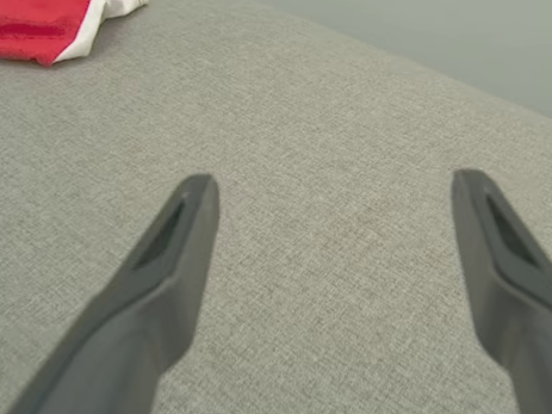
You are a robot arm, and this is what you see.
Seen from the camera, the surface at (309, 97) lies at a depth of 14 inches.
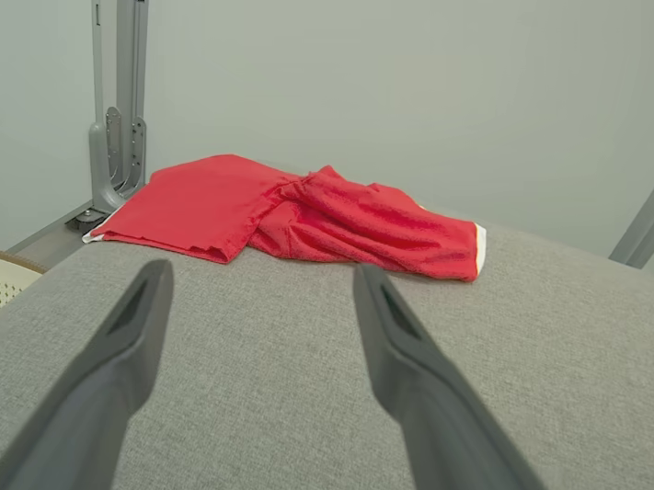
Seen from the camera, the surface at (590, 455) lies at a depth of 11 inches.
